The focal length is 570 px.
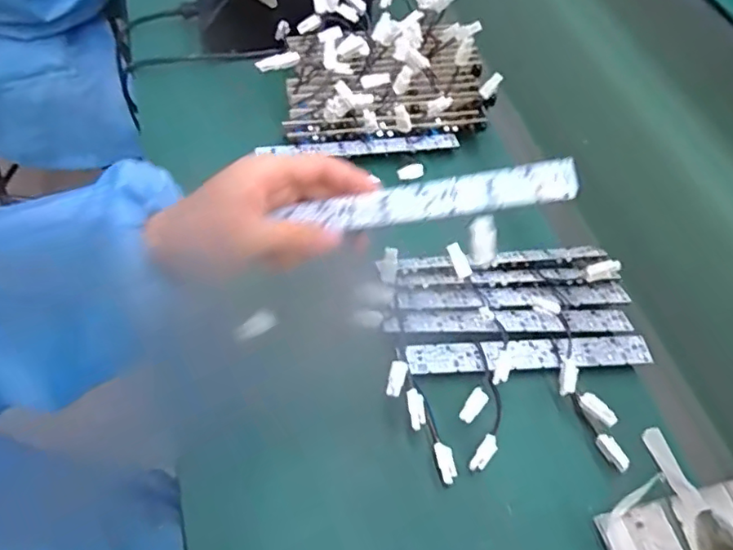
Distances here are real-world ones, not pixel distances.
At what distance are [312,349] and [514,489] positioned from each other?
0.170 meters

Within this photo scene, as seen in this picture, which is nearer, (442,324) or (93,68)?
(442,324)

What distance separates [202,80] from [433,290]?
0.389 metres

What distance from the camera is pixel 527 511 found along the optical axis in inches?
15.01

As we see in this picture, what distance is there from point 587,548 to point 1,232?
435mm

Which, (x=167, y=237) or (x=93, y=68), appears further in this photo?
(x=93, y=68)

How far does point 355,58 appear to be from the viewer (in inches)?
21.94

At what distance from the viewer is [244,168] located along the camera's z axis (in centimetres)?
35.0

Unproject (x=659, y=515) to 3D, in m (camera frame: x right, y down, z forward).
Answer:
(0.196, 0.161, 0.383)

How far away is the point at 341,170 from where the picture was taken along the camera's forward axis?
1.190 ft

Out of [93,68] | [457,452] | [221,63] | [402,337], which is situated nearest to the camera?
[457,452]

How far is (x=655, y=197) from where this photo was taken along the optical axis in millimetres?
734

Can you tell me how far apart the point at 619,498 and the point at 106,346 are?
0.365 meters

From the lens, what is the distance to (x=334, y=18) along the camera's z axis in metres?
0.586

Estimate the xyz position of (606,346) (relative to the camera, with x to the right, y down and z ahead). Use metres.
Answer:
(0.184, 0.055, 0.440)

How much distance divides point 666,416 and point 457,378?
0.322m

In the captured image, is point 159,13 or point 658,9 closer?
point 159,13

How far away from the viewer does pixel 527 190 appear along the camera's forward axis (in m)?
0.329

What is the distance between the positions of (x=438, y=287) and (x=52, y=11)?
2.625 feet

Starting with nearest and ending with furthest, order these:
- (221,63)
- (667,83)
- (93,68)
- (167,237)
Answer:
(167,237) → (221,63) → (667,83) → (93,68)

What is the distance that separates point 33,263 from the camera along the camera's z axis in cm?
37.0

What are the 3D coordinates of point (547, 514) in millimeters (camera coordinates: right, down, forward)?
(120, 159, 379)

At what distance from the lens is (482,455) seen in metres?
0.393
